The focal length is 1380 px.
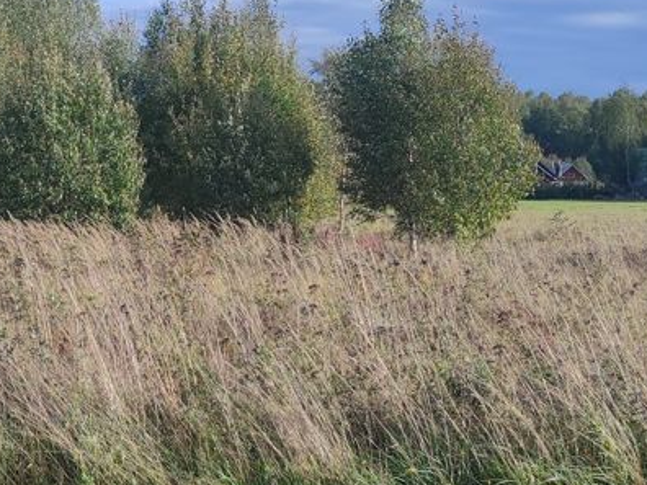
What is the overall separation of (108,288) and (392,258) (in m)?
3.08

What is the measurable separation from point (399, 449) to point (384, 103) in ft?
77.0

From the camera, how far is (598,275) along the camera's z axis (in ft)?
38.1

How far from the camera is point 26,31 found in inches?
1463

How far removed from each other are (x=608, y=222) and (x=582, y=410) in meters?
32.3

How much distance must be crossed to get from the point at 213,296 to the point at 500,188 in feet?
68.5

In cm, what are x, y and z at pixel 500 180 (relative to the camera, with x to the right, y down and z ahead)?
(361, -130, 2968)

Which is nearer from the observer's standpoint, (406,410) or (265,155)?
(406,410)

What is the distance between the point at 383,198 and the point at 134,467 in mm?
23992

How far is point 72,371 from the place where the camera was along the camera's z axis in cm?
725

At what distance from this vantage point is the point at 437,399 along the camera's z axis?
7.26m

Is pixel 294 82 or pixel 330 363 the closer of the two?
pixel 330 363

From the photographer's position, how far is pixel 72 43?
116 ft

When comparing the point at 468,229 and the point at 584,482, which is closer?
the point at 584,482

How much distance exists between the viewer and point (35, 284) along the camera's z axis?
30.9 feet

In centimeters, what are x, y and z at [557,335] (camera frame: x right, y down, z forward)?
(130, 52, 814)

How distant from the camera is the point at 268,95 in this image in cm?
2935

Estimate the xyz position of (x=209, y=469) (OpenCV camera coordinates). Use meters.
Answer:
(-0.55, 1.09, 6.66)

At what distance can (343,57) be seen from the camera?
3101cm

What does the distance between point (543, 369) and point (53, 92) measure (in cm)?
2016

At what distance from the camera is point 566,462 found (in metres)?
6.89
